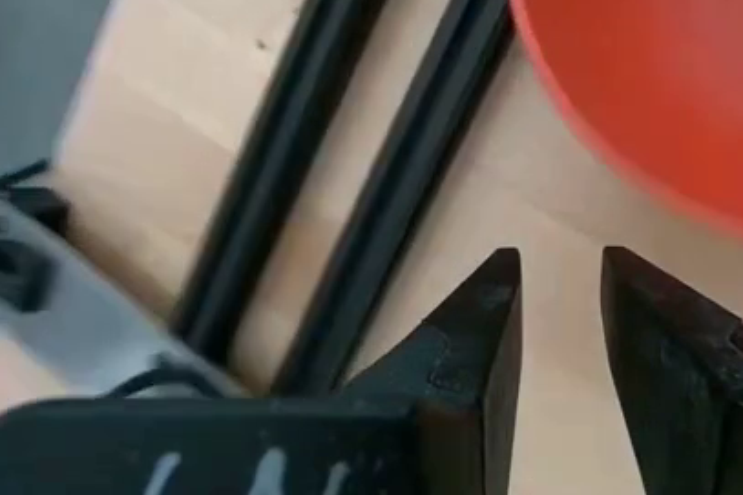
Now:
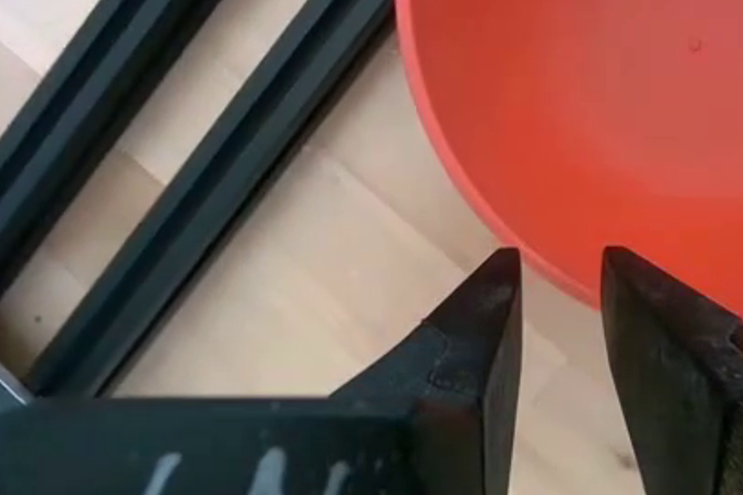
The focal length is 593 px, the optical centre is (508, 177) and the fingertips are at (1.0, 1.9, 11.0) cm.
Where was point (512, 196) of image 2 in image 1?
[650, 155]
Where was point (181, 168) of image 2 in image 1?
[356, 204]
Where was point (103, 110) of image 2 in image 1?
[287, 167]
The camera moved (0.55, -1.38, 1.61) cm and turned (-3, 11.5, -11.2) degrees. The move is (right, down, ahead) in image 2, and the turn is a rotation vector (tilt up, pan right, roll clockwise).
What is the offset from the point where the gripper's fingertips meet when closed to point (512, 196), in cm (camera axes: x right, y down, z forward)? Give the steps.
In image 1: (650, 155)
Lens distortion: small
Without the rotation = (650, 155) rotated by (3, -11.5, 11.2) degrees = (534, 141)
Disparity in y = 141 - 196 = -55 px
Pixels from centre = 141 - 177 = -36 px
Depth = (focal length * move down - pixels from centre * move ahead) / disparity = (593 * (-1.38) - (-36) * 1.61) / (-55) = (-818.34 - (-57.96)) / (-55) = -760.38 / (-55) = 13.8 cm
Right of the camera = (x - centre x) * depth / focal length = (512 - 508) * 13.8 / 593 = 0.1 cm
Down from the camera = (y - centre y) * depth / focal length = (196 - 177) * 13.8 / 593 = 0.4 cm
Offset = (right, down, depth) - fingertips = (0.1, 0.4, 13.8) - (1.0, 1.9, 11.0) = (-0.9, -1.5, 2.8) cm
Is that point where the fingertips would close? no
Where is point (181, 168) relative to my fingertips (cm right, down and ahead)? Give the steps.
In image 1: (356, 204)
Lens distortion: too large to triangulate
Depth by eye: about 18.6 cm
Right of the camera = (x - centre x) * depth / focal length = (181 - 508) * 18.6 / 593 = -10.3 cm
Down from the camera = (y - centre y) * depth / focal length = (168 - 177) * 18.6 / 593 = -0.3 cm
Offset = (right, down, depth) - fingertips = (-10.3, -0.3, 18.6) - (1.0, 1.9, 11.0) = (-11.3, -2.2, 7.6) cm
Is that point where the fingertips would close? no
